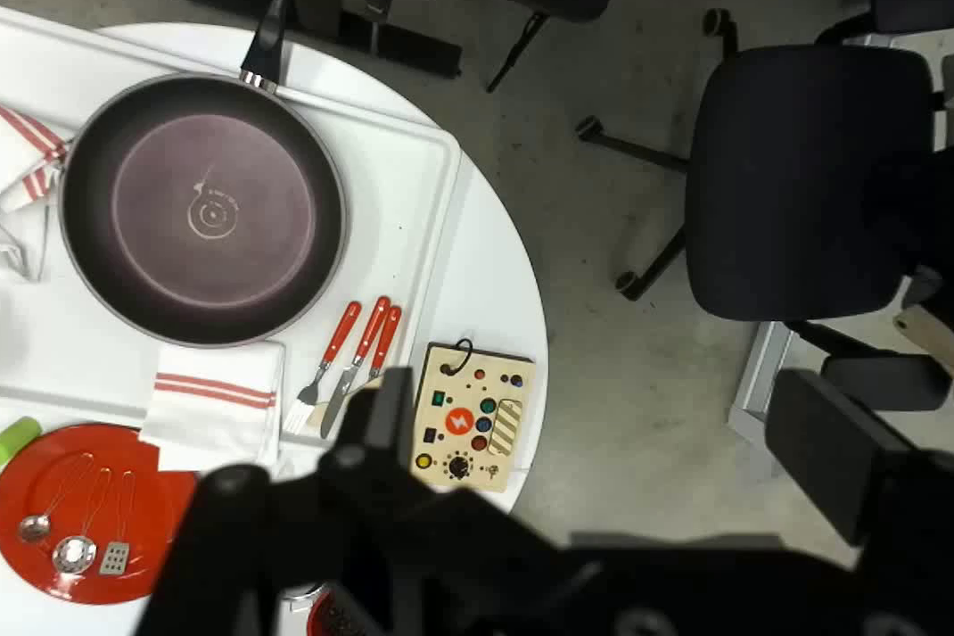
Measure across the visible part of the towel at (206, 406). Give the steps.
Physical size ≈ 16.1 cm
Edges: (150, 406), (280, 406)
Size in pixels = 280 − 150 = 130 px
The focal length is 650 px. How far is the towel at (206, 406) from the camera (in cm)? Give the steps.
Depth = focal length × physical size ÷ size in pixels = 650 × 16.1 ÷ 130 = 80.5 cm
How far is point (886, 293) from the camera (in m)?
1.196
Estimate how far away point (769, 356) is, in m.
1.694
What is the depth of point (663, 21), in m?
1.518
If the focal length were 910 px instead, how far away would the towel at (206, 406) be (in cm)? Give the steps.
Depth = focal length × physical size ÷ size in pixels = 910 × 16.1 ÷ 130 = 112.7 cm
